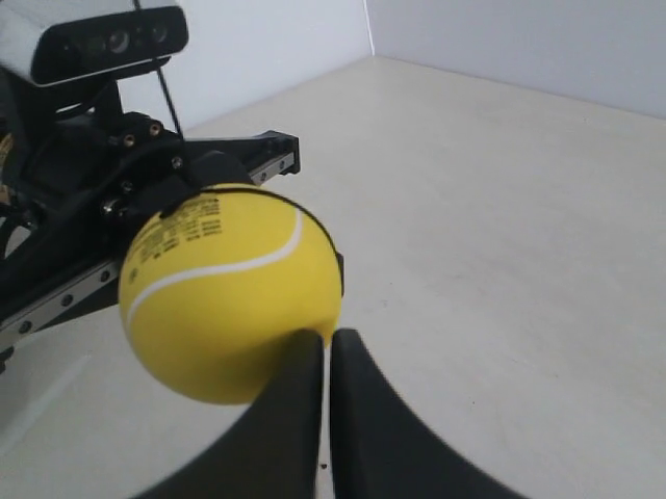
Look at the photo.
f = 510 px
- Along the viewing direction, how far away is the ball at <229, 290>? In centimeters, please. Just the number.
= 11.4
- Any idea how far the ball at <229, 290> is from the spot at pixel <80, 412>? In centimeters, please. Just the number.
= 34.4
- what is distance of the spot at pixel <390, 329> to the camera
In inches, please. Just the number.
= 15.3
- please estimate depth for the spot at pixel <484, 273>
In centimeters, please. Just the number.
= 41.7
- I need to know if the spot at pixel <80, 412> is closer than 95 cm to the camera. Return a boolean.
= True
